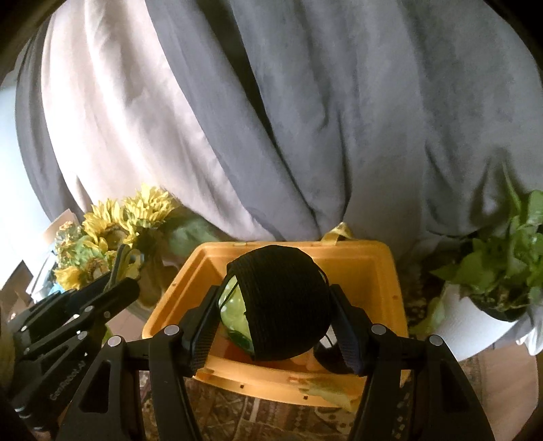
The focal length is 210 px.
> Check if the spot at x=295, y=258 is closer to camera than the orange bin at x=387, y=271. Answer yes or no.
Yes
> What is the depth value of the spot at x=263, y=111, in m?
Approximately 0.231 meters.
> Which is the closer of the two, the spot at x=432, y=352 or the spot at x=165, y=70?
The spot at x=432, y=352 is in front.
